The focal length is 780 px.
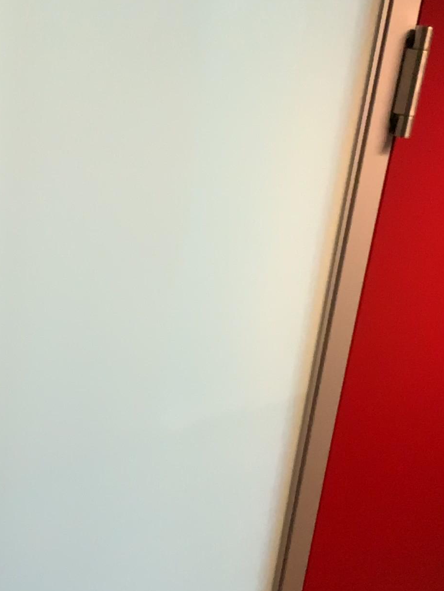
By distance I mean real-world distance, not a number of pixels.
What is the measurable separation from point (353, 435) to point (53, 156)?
623 millimetres

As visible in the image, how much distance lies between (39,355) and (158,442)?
0.20 metres

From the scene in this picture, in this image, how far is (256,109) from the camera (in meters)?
0.76

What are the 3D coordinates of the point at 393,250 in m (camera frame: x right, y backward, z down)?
(0.22, -0.99, -0.06)

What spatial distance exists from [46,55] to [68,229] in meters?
0.14

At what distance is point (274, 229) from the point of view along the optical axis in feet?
2.75

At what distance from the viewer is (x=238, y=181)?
779 millimetres

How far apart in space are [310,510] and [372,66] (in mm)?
589

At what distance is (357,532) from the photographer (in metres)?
1.18

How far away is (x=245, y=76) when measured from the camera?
2.43 feet

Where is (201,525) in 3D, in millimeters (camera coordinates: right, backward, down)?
(-24, -923, 274)

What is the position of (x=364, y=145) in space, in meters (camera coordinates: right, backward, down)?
(0.16, -0.88, -0.17)

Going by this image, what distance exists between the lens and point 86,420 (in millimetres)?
748

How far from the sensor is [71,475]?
76 centimetres

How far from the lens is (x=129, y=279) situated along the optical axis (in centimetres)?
73

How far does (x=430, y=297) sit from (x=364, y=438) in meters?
0.22

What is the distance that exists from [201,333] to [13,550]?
278mm

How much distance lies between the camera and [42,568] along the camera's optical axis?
2.54 feet
